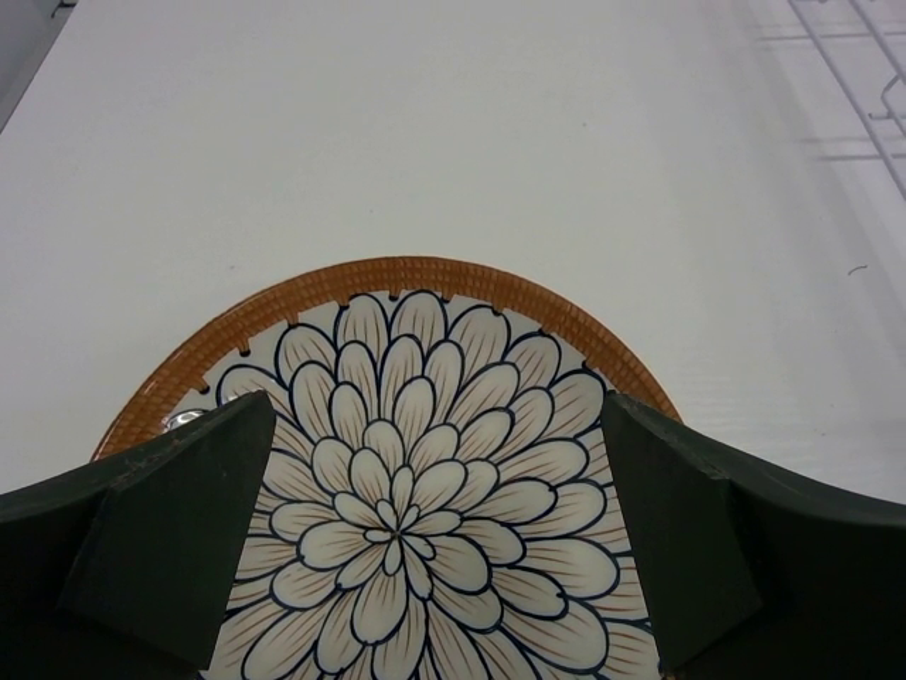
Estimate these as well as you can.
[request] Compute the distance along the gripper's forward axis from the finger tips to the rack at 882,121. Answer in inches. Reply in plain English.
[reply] Projected onto the approach axis, the distance from the fingertips to the rack at 882,121 comes to 8.2 in.
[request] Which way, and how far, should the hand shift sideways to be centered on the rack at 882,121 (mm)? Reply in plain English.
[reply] Lining my fingers up with the rack at 882,121 takes a sideways move of 247 mm to the right.
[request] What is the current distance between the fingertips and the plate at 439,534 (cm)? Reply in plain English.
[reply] The distance from the fingertips to the plate at 439,534 is 6.7 cm.
